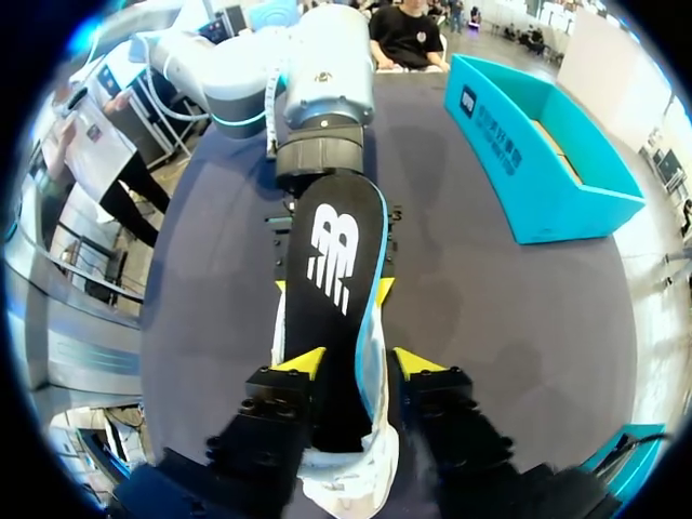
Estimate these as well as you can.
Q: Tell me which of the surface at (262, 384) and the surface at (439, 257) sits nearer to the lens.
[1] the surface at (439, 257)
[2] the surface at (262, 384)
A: 2
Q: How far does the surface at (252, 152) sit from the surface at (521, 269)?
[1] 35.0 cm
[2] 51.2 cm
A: 2
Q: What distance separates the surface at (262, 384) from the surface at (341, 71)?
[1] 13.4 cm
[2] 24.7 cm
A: 2
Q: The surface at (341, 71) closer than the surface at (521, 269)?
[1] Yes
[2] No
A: 1
